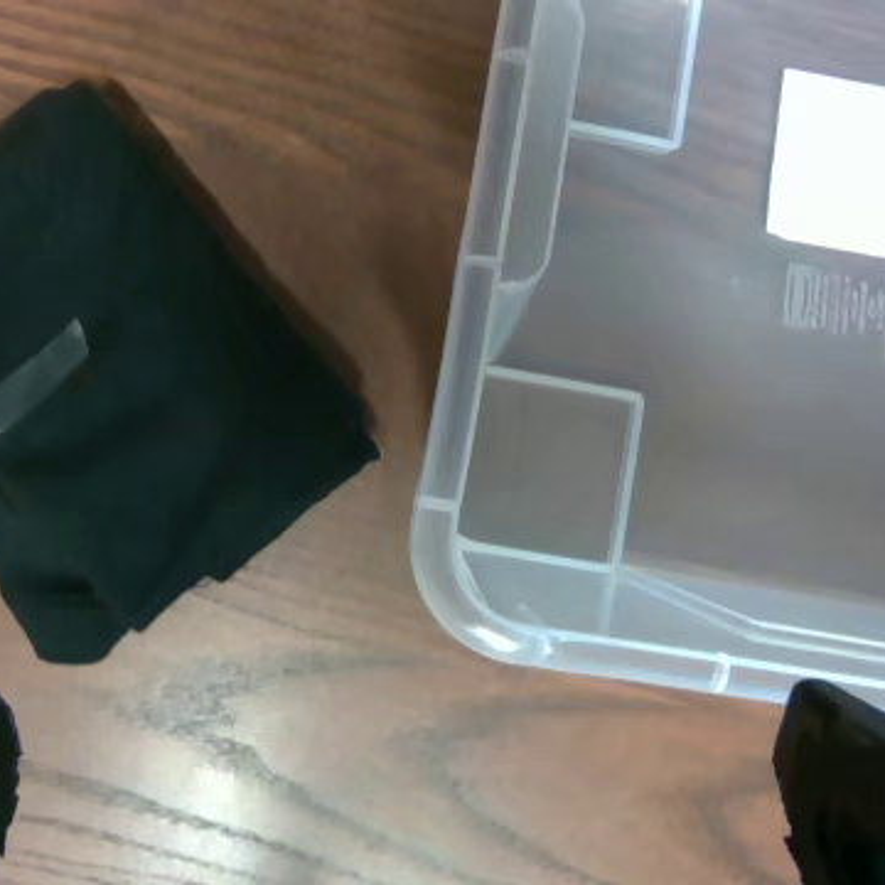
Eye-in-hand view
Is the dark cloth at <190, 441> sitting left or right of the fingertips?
left

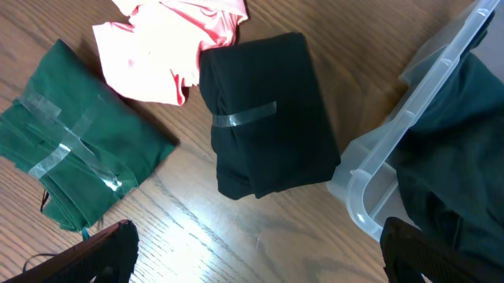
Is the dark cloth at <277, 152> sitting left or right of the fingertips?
right

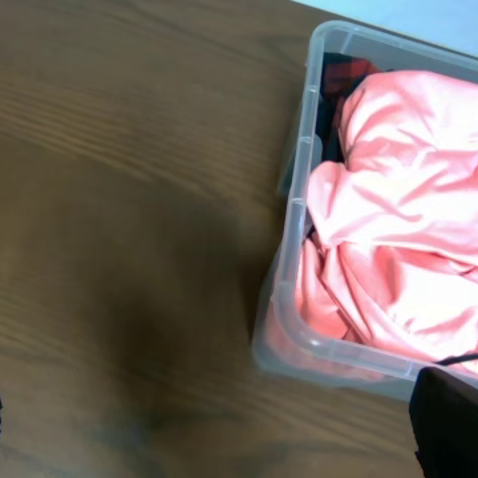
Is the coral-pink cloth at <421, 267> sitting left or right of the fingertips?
right

